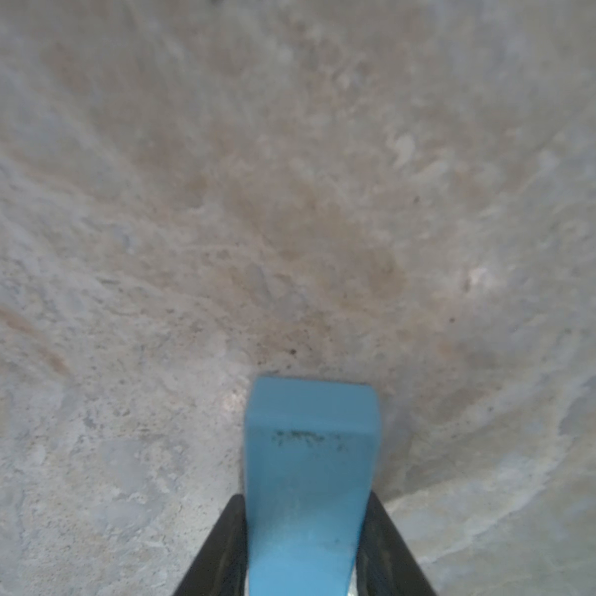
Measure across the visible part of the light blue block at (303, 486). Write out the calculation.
Real span ≈ 2.9 cm
Edge pixels: (245, 486), (370, 486)
Span in the image = 370 - 245 = 125 px
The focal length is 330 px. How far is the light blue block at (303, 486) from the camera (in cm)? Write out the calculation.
Depth = focal length · real span / span in the image = 330 · 2.9 / 125 = 7.7 cm
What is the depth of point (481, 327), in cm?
7.4
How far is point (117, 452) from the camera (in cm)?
9.9
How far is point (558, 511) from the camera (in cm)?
9.7
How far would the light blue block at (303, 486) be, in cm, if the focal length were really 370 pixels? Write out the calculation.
Depth = focal length · real span / span in the image = 370 · 2.9 / 125 = 8.6 cm
